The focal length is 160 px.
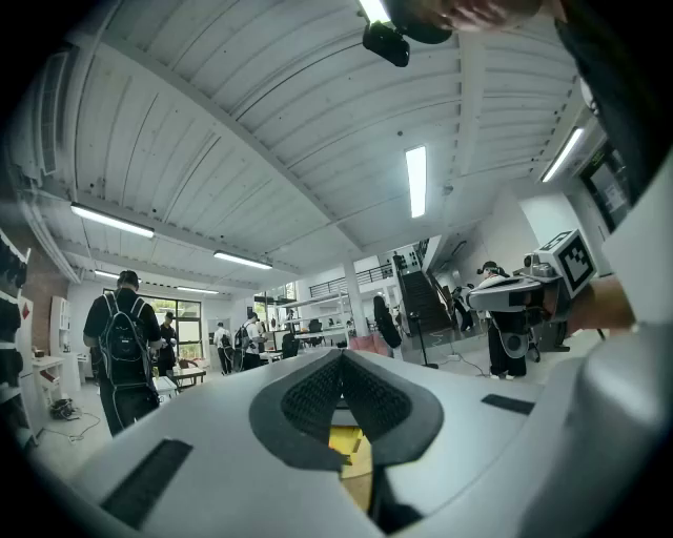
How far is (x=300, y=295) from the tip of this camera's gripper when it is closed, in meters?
5.827

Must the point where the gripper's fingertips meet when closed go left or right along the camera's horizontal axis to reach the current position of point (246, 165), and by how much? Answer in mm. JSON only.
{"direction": "left", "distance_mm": 1002}

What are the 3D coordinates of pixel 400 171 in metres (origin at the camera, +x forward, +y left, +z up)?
(1.840, -0.818, 1.319)

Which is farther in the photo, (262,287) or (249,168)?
(262,287)

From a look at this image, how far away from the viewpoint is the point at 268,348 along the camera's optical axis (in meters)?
3.228

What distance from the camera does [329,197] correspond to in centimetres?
212.8

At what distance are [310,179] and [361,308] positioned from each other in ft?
9.504

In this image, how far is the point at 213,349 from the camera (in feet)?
13.611

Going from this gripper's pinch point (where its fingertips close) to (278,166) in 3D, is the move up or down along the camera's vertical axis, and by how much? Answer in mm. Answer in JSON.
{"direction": "up", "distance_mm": 1111}

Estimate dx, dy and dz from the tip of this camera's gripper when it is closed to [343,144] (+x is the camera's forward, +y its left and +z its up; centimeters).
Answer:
(129.1, -4.0, 137.2)

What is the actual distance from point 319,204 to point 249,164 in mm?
1005

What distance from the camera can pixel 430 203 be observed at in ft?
8.432

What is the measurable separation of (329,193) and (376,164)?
73.8cm

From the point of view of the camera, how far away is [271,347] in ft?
10.546

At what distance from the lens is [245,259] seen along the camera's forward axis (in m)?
2.642

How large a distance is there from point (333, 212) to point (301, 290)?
393.3cm

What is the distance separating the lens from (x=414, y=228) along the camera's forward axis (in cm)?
340.1

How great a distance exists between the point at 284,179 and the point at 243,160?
0.503 meters

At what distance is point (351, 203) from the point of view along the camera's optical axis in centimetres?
233.8

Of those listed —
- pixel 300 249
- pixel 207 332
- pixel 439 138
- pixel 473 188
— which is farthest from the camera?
pixel 207 332

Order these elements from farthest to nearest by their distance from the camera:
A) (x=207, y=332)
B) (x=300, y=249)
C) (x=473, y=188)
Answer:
(x=207, y=332) > (x=300, y=249) > (x=473, y=188)

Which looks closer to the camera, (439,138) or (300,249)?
(439,138)

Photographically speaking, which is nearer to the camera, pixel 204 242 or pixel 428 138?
pixel 428 138

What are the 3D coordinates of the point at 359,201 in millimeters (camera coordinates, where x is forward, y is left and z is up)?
(2313, -314, 1067)

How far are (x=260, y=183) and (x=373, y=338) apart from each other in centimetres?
328.8

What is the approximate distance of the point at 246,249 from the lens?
3019 mm

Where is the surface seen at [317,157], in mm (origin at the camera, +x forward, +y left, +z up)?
(1499, 234, 1233)
